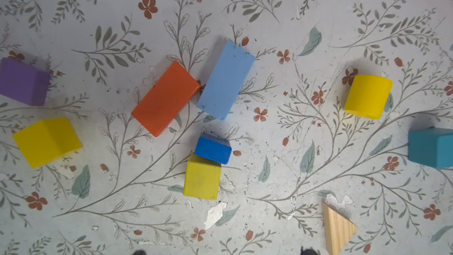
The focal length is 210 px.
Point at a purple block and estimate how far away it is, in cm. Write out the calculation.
Position in the image: (22, 82)
Edges: (16, 100), (28, 64)
Apparent size = √((28 − 16)² + (100 − 64)²) = 38 px
Actual size ≈ 3.1 cm
Depth = focal length × actual size / apparent size = 210 × 3.1 / 38 = 17.1 cm
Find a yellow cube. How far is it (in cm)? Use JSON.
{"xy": [47, 139], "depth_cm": 17.2}
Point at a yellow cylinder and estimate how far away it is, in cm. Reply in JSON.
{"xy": [370, 88], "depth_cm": 17.8}
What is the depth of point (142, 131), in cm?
20.4
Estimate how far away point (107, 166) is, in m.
0.208
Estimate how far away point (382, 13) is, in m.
0.195
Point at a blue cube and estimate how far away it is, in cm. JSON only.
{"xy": [437, 146], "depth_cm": 18.8}
